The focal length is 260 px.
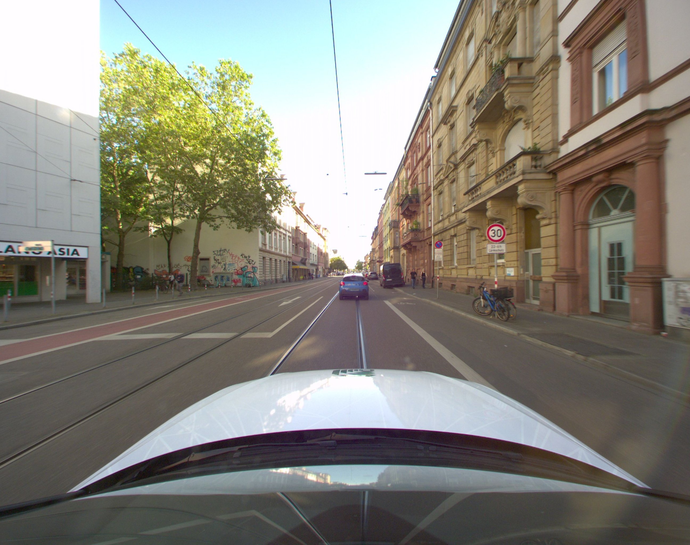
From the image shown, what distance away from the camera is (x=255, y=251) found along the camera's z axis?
97.4 ft

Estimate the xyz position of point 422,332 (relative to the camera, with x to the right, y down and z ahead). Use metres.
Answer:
(1.89, 1.57, 6.70)

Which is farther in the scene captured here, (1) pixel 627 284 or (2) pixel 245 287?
(2) pixel 245 287

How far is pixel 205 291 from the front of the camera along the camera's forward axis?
78.1 ft

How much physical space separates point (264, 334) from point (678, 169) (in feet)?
32.4

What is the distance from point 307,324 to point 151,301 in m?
14.3

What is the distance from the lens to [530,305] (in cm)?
974

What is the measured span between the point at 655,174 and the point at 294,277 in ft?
152

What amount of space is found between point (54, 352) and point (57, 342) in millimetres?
1538

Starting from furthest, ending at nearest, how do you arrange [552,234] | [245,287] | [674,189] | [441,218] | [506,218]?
[245,287] → [441,218] → [506,218] → [552,234] → [674,189]

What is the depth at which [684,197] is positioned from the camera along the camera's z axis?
5.36 m

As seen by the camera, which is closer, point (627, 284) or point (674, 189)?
point (674, 189)

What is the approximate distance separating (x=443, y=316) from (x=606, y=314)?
171 inches

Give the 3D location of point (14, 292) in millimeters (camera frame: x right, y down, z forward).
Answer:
(-19286, 1192, 14834)

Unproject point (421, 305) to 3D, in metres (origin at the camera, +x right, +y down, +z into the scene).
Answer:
(3.41, 1.61, 12.36)

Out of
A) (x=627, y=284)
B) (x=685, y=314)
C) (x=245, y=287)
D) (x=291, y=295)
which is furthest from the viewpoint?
(x=245, y=287)

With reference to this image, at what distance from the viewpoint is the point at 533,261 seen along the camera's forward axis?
999 cm

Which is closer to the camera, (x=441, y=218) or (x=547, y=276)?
(x=547, y=276)

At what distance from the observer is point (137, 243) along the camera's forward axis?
96.1 feet

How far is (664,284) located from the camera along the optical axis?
5.33 metres

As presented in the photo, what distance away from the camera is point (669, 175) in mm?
5576

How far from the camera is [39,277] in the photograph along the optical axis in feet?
51.4

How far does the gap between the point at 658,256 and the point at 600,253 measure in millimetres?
1709
